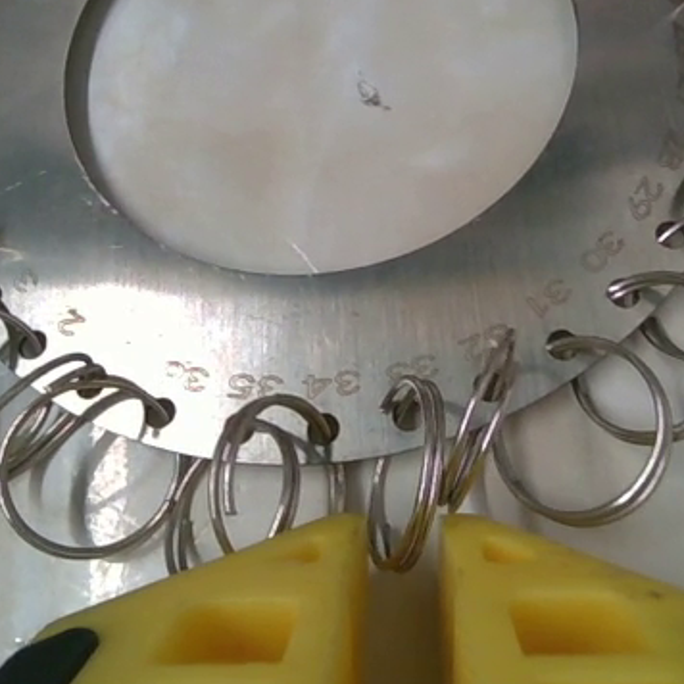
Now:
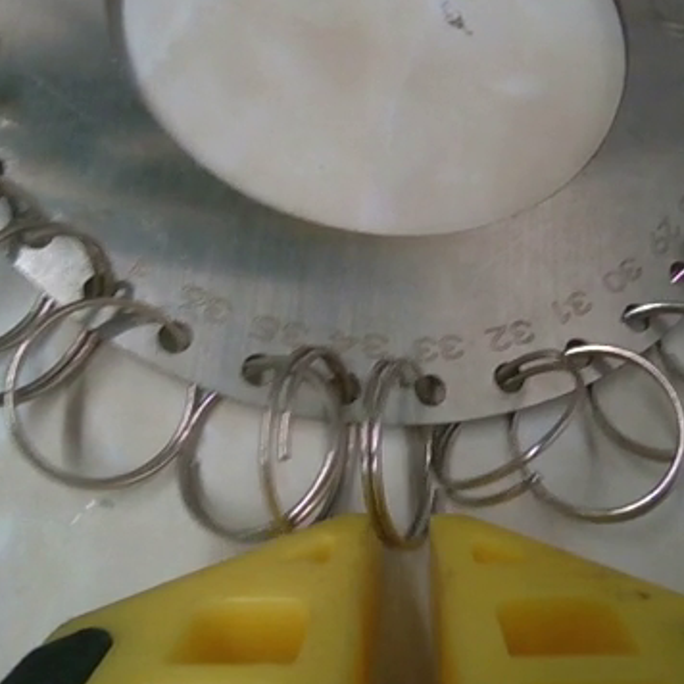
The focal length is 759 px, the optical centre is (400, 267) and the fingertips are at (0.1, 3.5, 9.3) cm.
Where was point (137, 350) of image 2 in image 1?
[127, 432]
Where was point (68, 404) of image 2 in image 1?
[73, 491]
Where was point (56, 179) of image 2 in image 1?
[43, 293]
